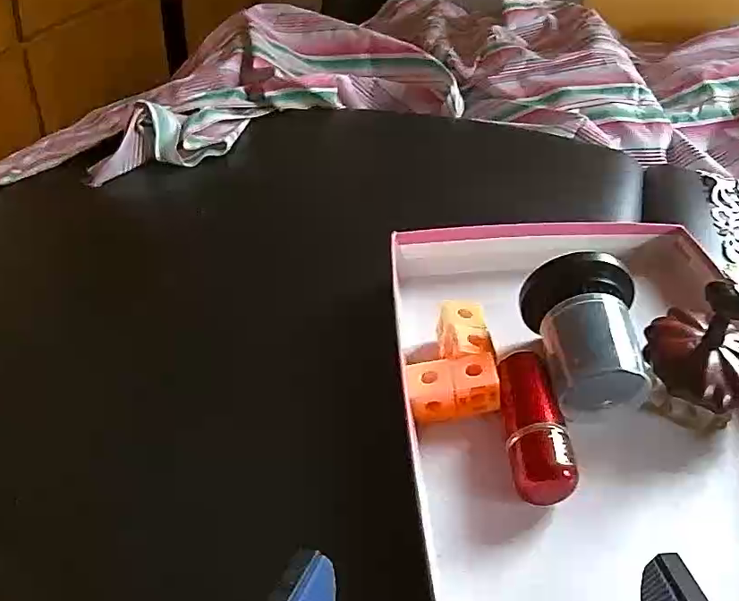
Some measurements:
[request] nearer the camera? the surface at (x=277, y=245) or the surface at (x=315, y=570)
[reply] The surface at (x=315, y=570)
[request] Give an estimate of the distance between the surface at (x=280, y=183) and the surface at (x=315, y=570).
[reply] Approx. 41.0 centimeters
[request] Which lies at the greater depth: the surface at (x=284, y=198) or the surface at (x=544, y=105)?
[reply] The surface at (x=544, y=105)
